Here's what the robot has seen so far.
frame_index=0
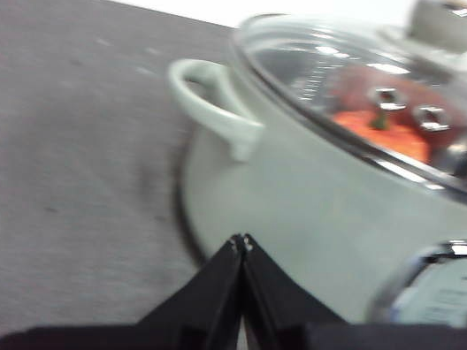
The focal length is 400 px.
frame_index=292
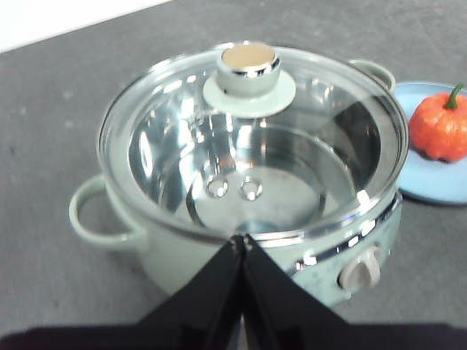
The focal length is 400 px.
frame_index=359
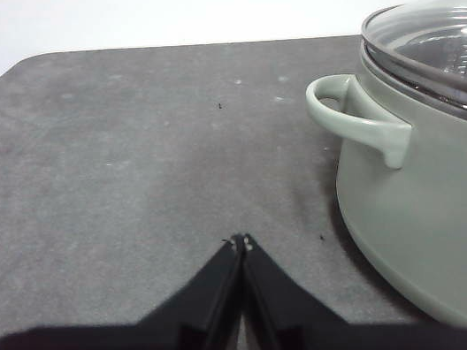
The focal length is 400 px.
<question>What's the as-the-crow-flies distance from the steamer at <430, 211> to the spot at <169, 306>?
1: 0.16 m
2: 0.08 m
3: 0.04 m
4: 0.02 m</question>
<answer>1</answer>
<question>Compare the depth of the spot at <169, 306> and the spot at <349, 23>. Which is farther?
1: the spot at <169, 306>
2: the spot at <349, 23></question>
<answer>2</answer>
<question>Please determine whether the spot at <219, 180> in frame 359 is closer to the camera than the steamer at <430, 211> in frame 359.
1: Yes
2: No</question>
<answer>2</answer>
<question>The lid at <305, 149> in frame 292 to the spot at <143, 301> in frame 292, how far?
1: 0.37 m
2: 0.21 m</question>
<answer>2</answer>
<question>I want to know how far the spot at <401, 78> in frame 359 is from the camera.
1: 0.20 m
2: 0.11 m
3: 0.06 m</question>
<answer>1</answer>
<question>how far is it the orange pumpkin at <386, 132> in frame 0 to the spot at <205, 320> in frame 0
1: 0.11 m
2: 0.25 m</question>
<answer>2</answer>
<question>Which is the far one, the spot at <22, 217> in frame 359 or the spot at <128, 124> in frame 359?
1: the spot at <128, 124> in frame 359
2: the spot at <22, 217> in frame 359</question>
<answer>1</answer>
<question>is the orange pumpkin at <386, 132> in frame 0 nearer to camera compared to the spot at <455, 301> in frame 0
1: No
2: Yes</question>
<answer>1</answer>
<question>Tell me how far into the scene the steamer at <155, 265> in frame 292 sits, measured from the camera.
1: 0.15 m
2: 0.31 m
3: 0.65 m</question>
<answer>2</answer>
